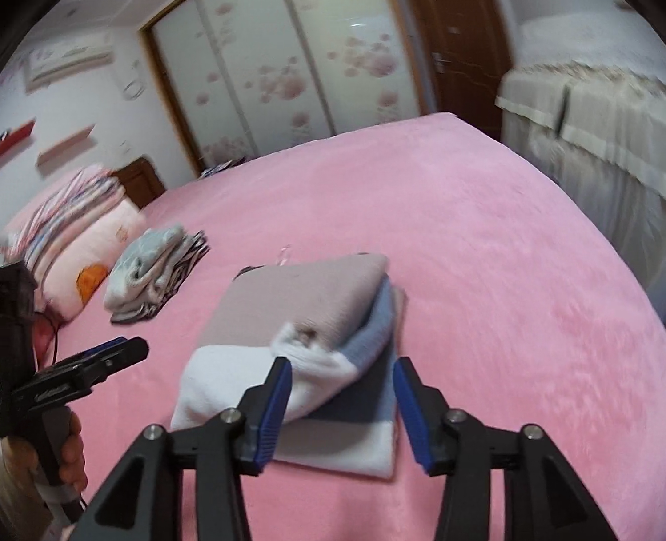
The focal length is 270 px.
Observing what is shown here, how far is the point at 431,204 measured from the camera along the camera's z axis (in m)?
0.45

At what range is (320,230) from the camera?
0.50m

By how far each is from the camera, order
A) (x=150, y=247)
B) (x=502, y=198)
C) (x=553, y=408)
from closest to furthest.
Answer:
1. (x=553, y=408)
2. (x=502, y=198)
3. (x=150, y=247)

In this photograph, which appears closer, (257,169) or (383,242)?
(383,242)

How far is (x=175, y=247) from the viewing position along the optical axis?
553 mm

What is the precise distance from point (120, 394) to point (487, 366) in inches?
21.23

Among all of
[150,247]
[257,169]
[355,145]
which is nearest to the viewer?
[150,247]

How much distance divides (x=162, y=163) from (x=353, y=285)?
2422 millimetres

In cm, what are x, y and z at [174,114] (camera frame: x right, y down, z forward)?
(-150.3, -150.7, 193.9)

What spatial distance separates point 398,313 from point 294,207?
0.43 meters

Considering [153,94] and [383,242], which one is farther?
[153,94]

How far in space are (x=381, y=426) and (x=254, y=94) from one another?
2.38m

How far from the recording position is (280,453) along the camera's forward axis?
0.637ft

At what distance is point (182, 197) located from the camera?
1478 mm

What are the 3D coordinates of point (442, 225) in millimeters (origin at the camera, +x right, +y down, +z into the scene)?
(166, -71, 390)

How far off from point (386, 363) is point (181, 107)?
2.79 metres

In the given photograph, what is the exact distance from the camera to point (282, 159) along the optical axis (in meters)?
1.25

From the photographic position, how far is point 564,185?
2.640 feet

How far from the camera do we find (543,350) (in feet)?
0.63

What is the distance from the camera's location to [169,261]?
527 millimetres

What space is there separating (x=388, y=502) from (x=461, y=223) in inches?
14.80

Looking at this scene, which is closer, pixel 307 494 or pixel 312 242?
pixel 307 494

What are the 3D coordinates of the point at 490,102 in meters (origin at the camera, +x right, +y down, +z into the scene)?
(1.513, -1.696, 1.969)
